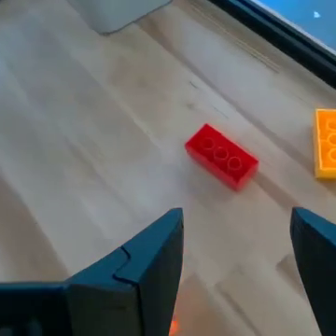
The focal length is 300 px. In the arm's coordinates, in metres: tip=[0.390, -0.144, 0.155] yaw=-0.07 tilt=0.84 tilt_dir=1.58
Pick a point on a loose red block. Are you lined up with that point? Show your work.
Loose red block: at (223, 155)
Where the gripper would land if it went straight down: (241, 281)
Gap right in the picture ≈ -0.013 m
Gap up in the picture ≈ 0.108 m
Picture right, in the arm's axes = (cos(yaw), sin(yaw)) = (cos(-0.07), sin(-0.07)) = (0.998, -0.070)
Picture up, in the arm's axes = (-sin(yaw), cos(yaw)) = (0.070, 0.998)
Move = gap right * picture right + gap up * picture up = -0.013 * (0.998, -0.070) + 0.108 * (0.070, 0.998) = (-0.005, 0.109) m
Target = tip + move = (0.390, -0.144) + (-0.005, 0.109) = (0.385, -0.035) m
Length of the move = sqrt((-0.005)^2 + 0.109^2) = 0.109 m
Lined up (within 0.02 m)? 0.109 >= 0.02, so no
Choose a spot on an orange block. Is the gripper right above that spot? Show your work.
Orange block: at (334, 143)
Where the gripper would land if it went straight down: (241, 281)
Gap right in the picture ≈ 0.091 m
Gap up in the picture ≈ 0.119 m
Picture right, in the arm's axes = (cos(yaw), sin(yaw)) = (cos(-0.07), sin(-0.07)) = (0.998, -0.070)
Picture up, in the arm's axes = (-sin(yaw), cos(yaw)) = (0.070, 0.998)
Move = gap right * picture right + gap up * picture up = 0.091 * (0.998, -0.070) + 0.119 * (0.070, 0.998) = (0.099, 0.112) m
Target = tip + move = (0.390, -0.144) + (0.099, 0.112) = (0.489, -0.032) m
Length of the move = sqrt(0.099^2 + 0.112^2) = 0.149 m
Lined up (within 0.02 m)? 0.149 >= 0.02, so no
